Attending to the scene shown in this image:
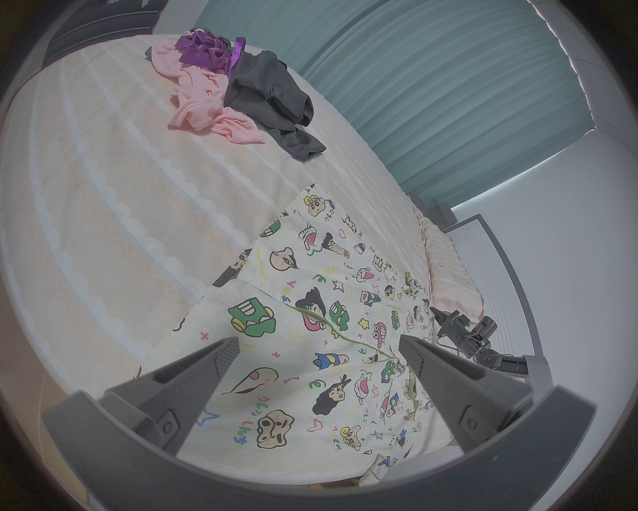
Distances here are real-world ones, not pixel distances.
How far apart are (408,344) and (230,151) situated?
32.8 cm

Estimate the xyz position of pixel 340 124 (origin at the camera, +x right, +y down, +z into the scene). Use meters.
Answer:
(0.115, -0.685, 0.763)

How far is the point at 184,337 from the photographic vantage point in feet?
0.38

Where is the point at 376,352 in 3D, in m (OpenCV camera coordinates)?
(0.105, 0.174, 0.276)

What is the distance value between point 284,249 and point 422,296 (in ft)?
1.66

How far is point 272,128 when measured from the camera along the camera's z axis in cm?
31.4

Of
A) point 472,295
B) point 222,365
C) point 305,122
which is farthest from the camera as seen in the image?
point 472,295

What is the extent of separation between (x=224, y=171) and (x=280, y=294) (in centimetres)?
19.0

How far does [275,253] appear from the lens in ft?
0.71

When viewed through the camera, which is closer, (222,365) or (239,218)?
(222,365)

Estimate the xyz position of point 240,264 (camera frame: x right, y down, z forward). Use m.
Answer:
(-0.088, 0.011, 0.184)

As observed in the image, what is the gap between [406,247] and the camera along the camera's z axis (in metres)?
0.62

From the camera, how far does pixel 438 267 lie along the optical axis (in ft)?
2.37

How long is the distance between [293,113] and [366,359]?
0.53 meters

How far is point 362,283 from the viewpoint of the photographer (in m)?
0.32

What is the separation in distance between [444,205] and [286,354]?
6.141 ft

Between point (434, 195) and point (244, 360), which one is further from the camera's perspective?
point (434, 195)

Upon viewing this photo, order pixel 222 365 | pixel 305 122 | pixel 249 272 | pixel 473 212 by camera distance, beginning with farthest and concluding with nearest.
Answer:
pixel 473 212, pixel 305 122, pixel 249 272, pixel 222 365

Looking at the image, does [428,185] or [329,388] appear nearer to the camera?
[329,388]

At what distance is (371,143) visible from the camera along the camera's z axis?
127.2 cm

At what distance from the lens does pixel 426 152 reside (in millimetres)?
1175

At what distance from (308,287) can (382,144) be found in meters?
1.52

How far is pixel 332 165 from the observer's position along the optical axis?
0.45 meters
